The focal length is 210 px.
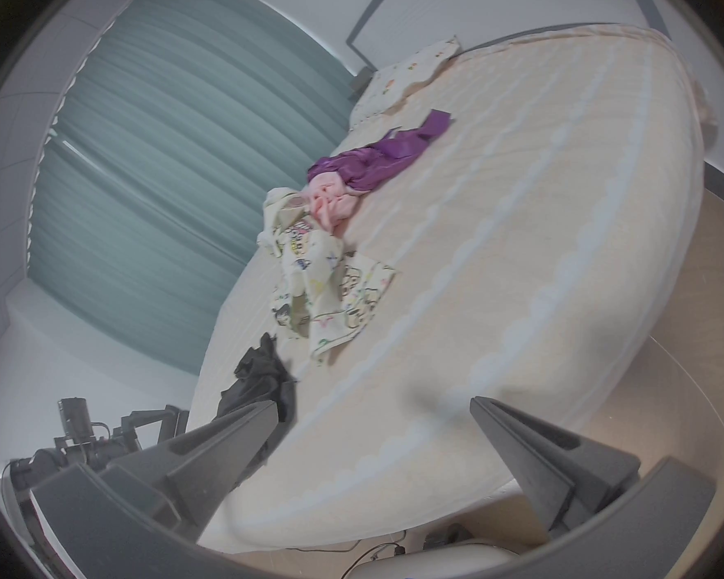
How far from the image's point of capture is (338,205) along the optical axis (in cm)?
36.1

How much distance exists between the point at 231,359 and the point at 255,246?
130.9cm

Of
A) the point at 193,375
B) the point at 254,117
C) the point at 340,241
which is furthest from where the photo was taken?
the point at 193,375

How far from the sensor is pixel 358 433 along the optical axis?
0.501 ft

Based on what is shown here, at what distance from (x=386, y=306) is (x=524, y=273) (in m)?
0.12

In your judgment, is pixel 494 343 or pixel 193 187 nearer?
pixel 494 343

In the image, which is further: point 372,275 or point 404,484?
point 372,275

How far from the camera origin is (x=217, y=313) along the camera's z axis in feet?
5.90

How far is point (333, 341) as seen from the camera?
21.2 centimetres

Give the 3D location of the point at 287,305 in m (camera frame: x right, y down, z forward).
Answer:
(-0.104, 0.022, 0.287)

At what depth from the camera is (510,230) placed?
143 mm

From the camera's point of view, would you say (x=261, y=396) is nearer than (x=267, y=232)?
Yes

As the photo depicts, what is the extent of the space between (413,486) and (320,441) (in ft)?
0.33

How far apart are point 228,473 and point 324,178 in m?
0.41

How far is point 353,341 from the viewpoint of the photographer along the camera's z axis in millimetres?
217

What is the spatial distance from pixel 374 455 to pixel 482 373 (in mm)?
101

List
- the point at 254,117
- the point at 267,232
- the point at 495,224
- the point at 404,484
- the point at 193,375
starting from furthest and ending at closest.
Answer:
the point at 193,375, the point at 254,117, the point at 267,232, the point at 495,224, the point at 404,484

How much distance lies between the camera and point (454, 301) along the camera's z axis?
153mm

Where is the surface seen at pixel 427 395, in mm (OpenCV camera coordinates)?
(45, 73, 133)

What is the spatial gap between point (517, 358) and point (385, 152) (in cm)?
37.3

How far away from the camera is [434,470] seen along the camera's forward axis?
0.347 feet

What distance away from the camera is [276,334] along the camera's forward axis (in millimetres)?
375

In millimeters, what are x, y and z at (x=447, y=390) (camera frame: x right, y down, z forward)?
(56, 66, 125)
